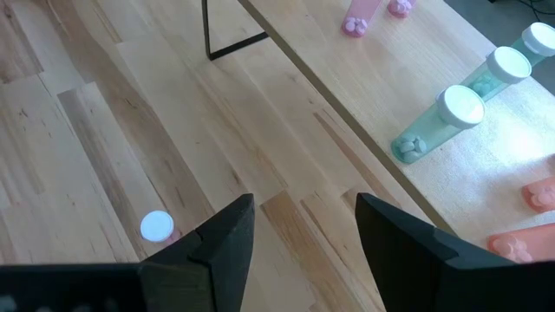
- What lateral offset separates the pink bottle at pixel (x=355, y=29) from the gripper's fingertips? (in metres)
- 0.055 metres to the right
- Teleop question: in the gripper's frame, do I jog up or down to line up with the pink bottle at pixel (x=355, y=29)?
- up
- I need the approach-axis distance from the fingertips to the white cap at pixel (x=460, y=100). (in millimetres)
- 62 millimetres
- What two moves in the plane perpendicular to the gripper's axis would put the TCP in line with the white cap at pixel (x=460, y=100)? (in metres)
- 0.088 metres to the right, 0.030 metres up
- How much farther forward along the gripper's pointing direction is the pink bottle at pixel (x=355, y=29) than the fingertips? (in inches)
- 7.3 inches
